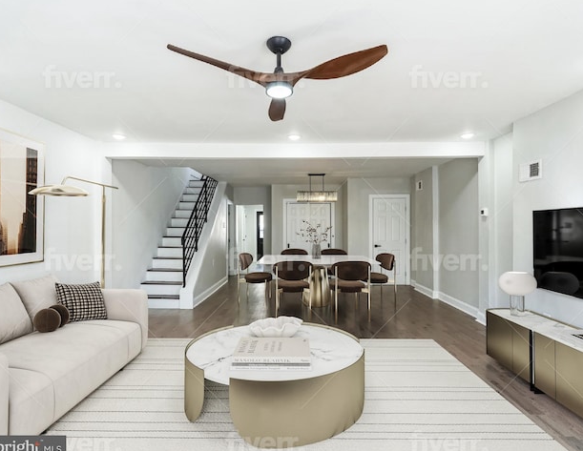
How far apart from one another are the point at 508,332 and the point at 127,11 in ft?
11.5

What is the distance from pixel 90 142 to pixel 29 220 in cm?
149

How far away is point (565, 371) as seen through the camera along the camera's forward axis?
92.1 inches

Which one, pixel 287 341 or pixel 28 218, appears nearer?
pixel 287 341

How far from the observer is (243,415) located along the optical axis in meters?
1.96

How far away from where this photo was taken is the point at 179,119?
3.71 m

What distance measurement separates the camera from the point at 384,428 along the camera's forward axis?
2195mm

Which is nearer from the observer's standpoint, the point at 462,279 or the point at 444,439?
the point at 444,439

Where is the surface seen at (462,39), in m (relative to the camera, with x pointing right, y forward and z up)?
(1.03, 2.11, 1.12)

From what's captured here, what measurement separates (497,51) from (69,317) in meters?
3.83

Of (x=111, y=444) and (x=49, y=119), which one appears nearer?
(x=111, y=444)

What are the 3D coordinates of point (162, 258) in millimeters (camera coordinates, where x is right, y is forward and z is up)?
(-2294, 6294, -595)

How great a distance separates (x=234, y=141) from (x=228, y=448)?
11.6 ft

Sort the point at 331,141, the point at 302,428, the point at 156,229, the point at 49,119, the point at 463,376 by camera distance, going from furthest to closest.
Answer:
the point at 156,229 → the point at 331,141 → the point at 49,119 → the point at 463,376 → the point at 302,428

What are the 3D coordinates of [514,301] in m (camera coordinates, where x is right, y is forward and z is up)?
(2.10, 3.29, -0.72)

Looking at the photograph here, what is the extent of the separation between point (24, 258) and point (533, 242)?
4815mm

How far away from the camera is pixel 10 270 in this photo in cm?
323

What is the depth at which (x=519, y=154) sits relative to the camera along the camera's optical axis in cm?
361

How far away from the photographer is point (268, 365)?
2.09 metres

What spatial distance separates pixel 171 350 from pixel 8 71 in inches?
108

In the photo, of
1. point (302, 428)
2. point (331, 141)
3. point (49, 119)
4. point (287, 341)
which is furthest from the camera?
point (331, 141)

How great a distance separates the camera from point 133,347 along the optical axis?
317 centimetres

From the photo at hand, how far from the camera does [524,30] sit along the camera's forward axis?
202cm
